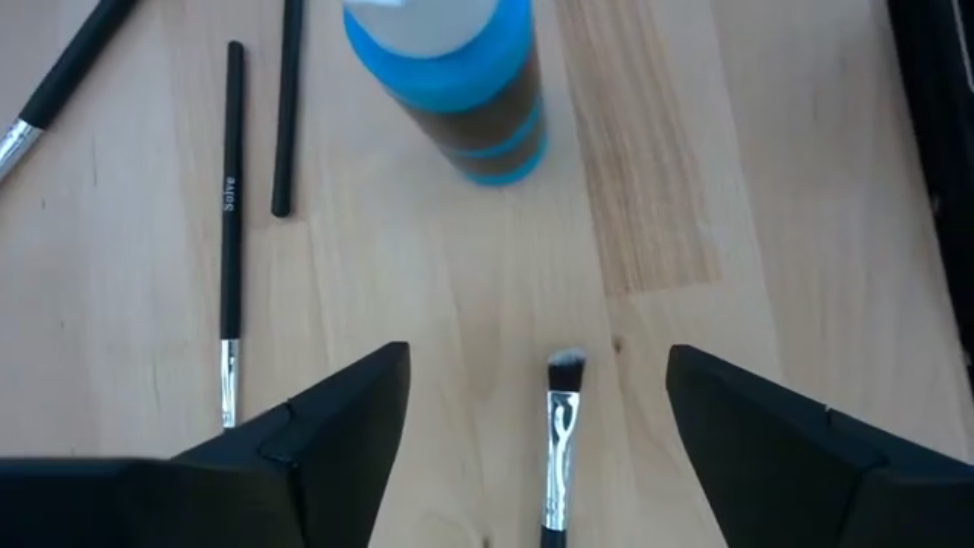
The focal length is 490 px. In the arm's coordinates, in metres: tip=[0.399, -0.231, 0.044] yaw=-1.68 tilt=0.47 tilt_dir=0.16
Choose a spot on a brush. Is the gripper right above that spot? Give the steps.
Brush: at (566, 363)
Where the gripper would land: (544, 355)
Error right in the image ~ 0.006 m
Error up in the image ~ -0.002 m
Image right, in the arm's axes = (cos(yaw), sin(yaw)) = (cos(-1.68), sin(-1.68)) = (-0.109, -0.994)
Image up, in the arm's axes = (-sin(yaw), cos(yaw)) = (0.994, -0.109)
Move = error right * image right + error up * image up = 0.006 * (-0.109, -0.994) + (-0.002) * (0.994, -0.109) = (-0.003, -0.006) m
Goal = tip + move = (0.399, -0.231) + (-0.003, -0.006) = (0.396, -0.237) m
Length of the move = sqrt((-0.003)**2 + (-0.006)**2) = 0.007 m
Lined up (within 0.02 m)? 0.007 < 0.02, so yes
